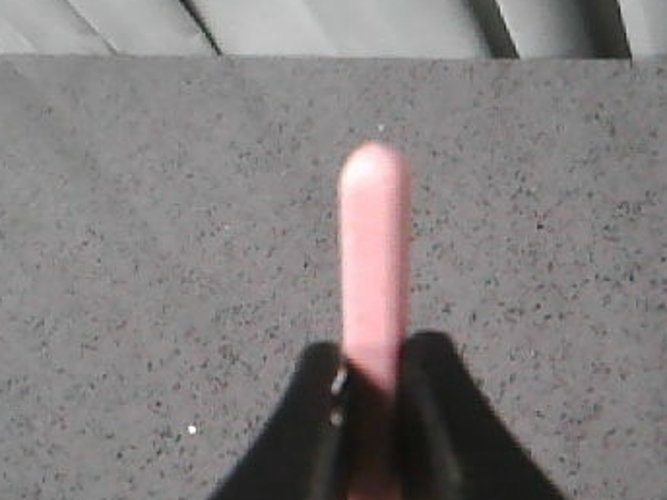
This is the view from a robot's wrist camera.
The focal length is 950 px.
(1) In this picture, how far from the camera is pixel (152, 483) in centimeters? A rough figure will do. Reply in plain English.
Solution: Approximately 41 centimetres.
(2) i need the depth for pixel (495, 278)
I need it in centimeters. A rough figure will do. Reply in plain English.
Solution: The camera is 41 centimetres from pixel (495, 278).
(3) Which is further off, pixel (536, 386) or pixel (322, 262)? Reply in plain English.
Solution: Looks like pixel (322, 262).
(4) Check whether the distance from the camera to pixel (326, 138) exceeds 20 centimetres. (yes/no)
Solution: Yes
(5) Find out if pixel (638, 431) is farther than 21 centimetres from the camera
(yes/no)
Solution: Yes
